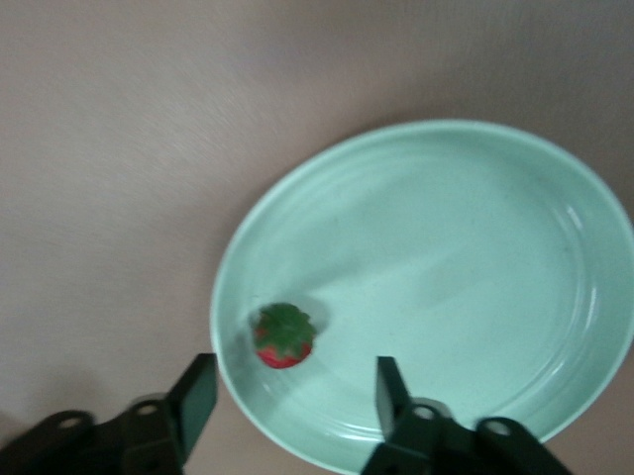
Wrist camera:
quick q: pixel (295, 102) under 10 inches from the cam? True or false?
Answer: True.
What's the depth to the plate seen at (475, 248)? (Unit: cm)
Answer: 18.3 centimetres.
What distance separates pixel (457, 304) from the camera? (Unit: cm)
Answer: 19.5 centimetres.
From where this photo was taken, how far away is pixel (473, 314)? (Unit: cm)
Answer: 19.7 centimetres.
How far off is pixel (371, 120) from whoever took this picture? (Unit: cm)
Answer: 16.7 centimetres.
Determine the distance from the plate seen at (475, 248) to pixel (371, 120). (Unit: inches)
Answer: 3.1 inches.
